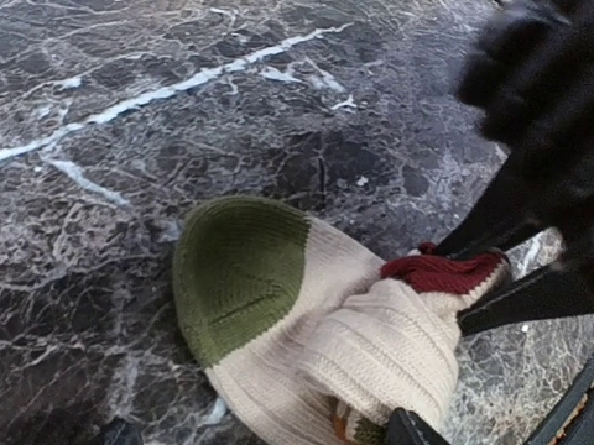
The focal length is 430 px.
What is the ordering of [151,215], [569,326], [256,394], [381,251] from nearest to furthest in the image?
[256,394]
[151,215]
[381,251]
[569,326]

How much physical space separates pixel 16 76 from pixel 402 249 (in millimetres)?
180

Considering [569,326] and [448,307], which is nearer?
[448,307]

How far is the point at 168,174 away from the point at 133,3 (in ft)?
0.367

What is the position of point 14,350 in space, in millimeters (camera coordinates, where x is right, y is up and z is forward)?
(-83, -39, 102)

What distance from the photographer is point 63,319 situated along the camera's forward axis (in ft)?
0.370

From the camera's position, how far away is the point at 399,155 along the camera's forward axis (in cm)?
20.0

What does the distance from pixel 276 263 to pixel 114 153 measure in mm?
73

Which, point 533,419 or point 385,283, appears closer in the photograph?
point 385,283

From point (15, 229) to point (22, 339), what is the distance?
38 millimetres

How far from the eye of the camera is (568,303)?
0.093 meters

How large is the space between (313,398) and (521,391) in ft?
0.352

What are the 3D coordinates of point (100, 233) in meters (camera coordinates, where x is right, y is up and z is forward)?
(-0.065, -0.004, 0.130)

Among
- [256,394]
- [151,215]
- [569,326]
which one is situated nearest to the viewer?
[256,394]

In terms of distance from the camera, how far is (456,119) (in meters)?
0.236

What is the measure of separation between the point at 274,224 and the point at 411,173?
86 millimetres

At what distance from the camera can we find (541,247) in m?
0.211

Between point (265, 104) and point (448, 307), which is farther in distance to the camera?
point (265, 104)

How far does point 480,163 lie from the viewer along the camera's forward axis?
0.735 ft

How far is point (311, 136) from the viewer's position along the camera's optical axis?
7.26 inches

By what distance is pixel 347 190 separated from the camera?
17.7cm

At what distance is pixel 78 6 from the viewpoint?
17.6 centimetres

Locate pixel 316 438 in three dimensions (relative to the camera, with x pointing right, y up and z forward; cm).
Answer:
(0.7, -6.3, 11.4)
